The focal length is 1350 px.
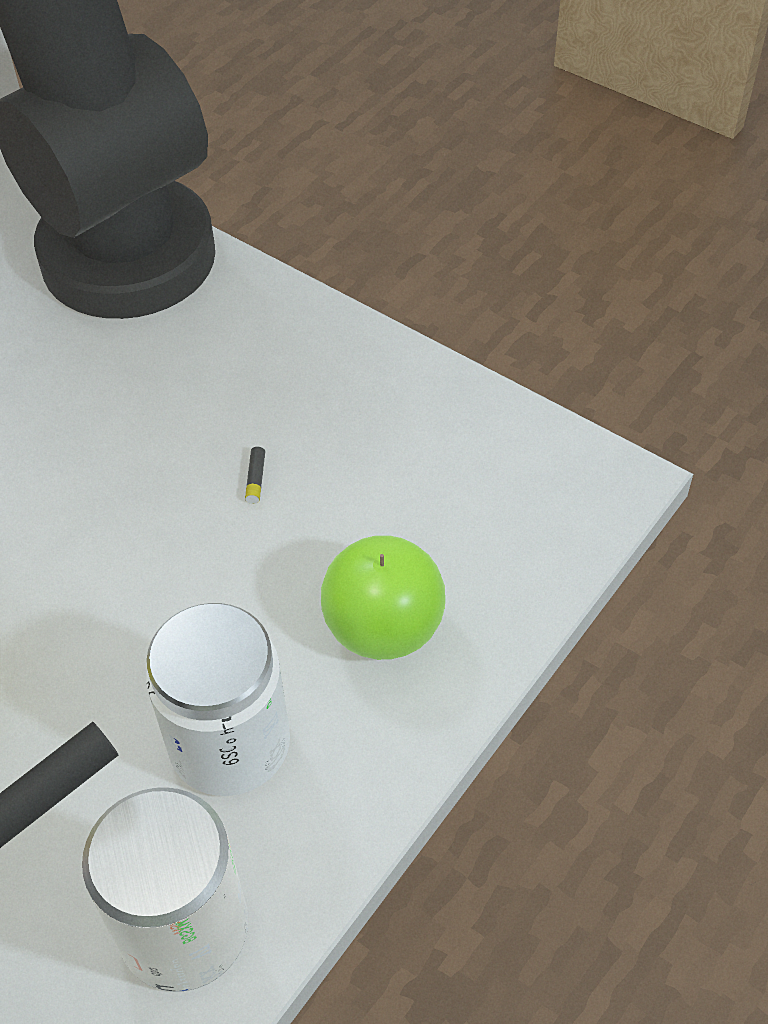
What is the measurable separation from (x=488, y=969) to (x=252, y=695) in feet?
2.386

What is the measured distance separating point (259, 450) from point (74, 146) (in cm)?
24.6

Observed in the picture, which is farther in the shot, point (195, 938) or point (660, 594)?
point (660, 594)

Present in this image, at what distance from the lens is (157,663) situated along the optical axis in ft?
2.446

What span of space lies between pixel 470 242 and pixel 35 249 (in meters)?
1.020

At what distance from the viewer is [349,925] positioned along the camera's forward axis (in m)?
0.769

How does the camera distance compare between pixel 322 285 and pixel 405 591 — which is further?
pixel 322 285

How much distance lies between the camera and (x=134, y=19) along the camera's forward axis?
2.326 m

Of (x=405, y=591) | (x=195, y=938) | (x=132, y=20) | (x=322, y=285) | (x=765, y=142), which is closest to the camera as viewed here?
(x=195, y=938)

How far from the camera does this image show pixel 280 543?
0.926 metres

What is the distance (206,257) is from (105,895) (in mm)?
558

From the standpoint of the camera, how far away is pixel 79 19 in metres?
0.904

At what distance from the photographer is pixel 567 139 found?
2.115 m

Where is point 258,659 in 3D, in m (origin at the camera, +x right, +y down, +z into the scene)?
(-0.069, 0.082, 0.746)

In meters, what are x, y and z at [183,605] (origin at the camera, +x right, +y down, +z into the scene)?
(-0.133, 0.062, 0.898)

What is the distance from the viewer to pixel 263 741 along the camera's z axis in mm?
777

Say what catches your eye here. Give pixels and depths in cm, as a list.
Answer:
- jar (218, 698): 73.2 cm

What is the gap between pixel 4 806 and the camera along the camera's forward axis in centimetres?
66.9
